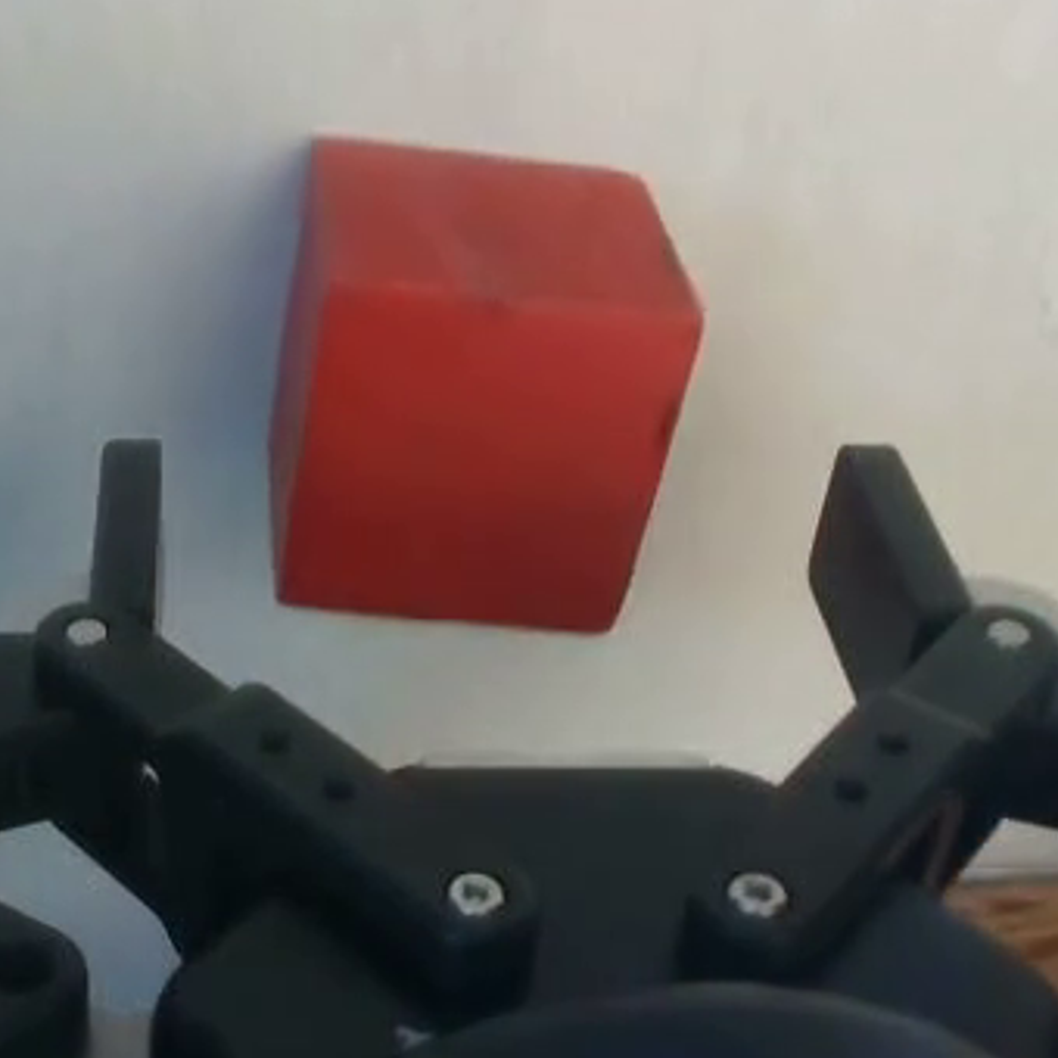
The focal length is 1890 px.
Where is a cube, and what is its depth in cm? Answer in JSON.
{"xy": [483, 387], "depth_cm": 23.7}
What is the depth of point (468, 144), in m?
0.269
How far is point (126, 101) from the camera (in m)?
0.265
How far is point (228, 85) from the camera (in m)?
0.264
